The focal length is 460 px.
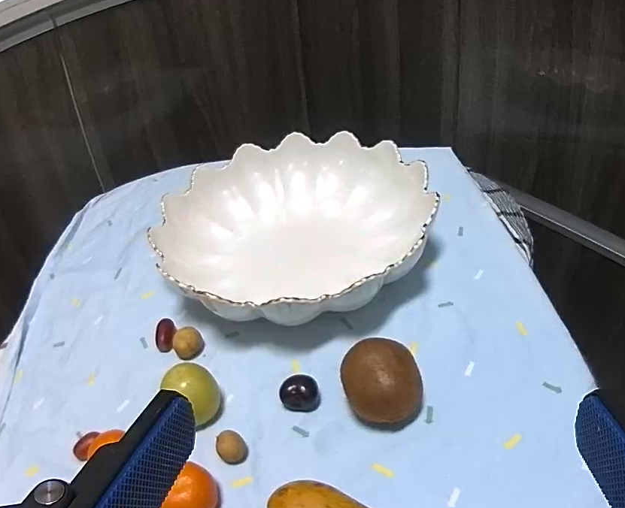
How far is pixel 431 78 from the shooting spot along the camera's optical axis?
2.053ft

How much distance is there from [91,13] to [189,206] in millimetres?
386

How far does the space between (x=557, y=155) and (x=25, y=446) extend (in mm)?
662

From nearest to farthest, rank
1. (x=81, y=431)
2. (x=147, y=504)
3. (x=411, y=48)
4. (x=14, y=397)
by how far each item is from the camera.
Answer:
1. (x=147, y=504)
2. (x=81, y=431)
3. (x=14, y=397)
4. (x=411, y=48)

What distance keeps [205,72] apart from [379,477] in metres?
0.704

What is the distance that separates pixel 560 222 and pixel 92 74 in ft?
2.389

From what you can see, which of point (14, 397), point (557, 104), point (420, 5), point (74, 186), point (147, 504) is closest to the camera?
point (147, 504)

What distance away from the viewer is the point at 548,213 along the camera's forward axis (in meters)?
0.567

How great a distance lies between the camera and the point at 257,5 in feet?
2.456

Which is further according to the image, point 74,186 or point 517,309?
point 74,186

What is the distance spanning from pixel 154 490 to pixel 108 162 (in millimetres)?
733

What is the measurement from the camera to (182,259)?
17.83 inches

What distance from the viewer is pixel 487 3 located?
0.486 metres

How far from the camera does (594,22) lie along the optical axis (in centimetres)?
38.7

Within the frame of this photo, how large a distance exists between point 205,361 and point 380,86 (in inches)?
21.01

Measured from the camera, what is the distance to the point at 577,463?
25.1 cm

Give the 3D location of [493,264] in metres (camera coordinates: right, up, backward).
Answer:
(0.174, -0.010, -0.424)

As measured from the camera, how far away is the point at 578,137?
0.476 metres

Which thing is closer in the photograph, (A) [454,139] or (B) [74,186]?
(A) [454,139]

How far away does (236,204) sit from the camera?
0.533 metres

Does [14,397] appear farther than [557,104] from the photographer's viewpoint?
No

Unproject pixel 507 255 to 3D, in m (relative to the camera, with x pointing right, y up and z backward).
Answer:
(0.190, -0.001, -0.426)

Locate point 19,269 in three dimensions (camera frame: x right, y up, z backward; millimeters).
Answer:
(-510, -24, -686)
